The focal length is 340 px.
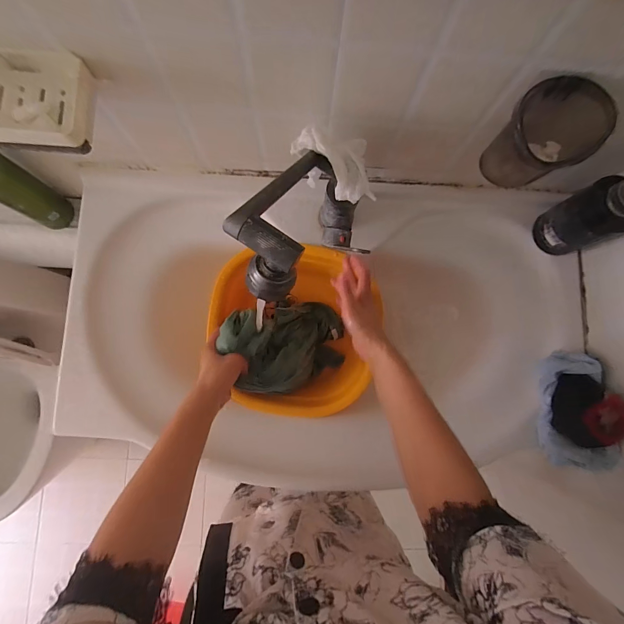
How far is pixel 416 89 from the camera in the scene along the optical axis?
36.4 cm

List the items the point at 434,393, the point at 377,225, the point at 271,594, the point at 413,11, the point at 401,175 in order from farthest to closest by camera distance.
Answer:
the point at 434,393 > the point at 377,225 > the point at 401,175 > the point at 271,594 > the point at 413,11

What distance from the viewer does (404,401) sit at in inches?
16.09

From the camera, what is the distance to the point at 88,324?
52.3 centimetres

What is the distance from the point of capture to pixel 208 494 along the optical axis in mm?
1308

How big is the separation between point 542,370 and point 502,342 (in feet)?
0.239

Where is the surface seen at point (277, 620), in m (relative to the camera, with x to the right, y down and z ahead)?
(-0.028, 0.249, 0.273)

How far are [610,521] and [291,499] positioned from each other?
20.65 inches

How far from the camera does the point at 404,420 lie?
1.315 feet

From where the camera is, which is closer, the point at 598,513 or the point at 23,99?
the point at 23,99

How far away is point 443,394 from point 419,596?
0.431 metres

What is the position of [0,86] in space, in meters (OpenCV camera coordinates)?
(-0.318, -0.231, 0.345)

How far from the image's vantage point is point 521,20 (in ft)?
0.937

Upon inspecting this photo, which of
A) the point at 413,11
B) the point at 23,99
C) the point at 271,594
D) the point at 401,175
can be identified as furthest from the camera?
the point at 401,175

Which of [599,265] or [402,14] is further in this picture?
[599,265]

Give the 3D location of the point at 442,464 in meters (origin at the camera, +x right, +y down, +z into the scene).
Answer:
(0.143, 0.167, 0.368)

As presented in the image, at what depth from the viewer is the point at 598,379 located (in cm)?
49.7

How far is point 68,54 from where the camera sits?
0.331 meters

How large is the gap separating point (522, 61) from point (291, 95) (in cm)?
24.0

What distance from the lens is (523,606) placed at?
238 millimetres

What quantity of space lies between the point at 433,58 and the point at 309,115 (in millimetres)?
152

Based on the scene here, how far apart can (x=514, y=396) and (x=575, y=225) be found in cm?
28.3

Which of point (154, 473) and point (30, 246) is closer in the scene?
point (154, 473)
